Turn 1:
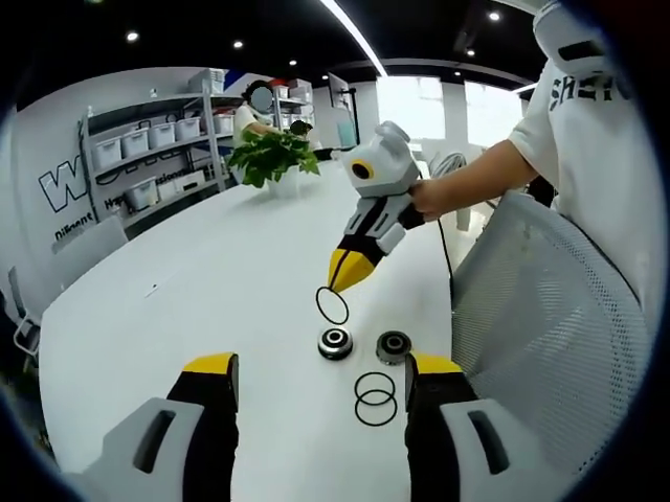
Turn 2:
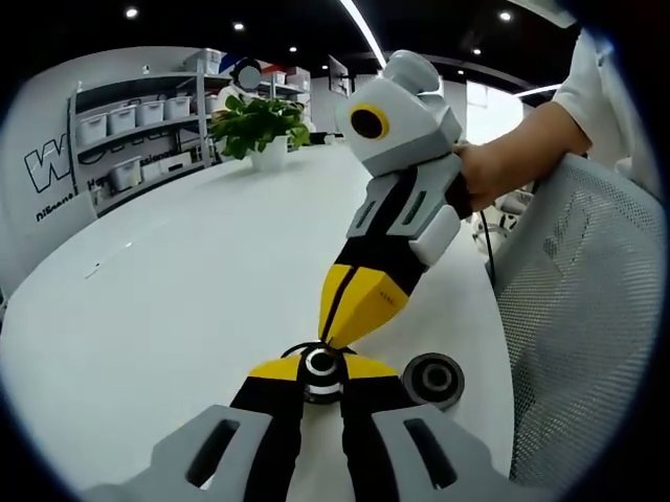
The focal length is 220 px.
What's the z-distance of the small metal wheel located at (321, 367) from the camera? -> roughly 11.9 cm
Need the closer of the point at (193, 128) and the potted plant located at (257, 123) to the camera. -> the potted plant located at (257, 123)
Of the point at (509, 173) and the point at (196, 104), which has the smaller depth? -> the point at (509, 173)
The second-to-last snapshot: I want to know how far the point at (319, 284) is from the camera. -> roughly 37.8 cm
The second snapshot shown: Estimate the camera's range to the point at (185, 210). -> roughly 43.9 cm
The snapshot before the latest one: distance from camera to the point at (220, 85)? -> roughly 190.8 cm
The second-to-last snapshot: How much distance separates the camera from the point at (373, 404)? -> roughly 18.9 cm
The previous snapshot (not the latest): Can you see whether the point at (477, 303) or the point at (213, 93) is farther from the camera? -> the point at (213, 93)
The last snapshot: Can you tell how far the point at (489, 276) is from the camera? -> roughly 21.8 cm
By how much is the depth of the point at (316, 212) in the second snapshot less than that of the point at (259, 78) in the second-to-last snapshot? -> 262.8 cm
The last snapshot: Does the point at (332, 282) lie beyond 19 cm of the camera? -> no
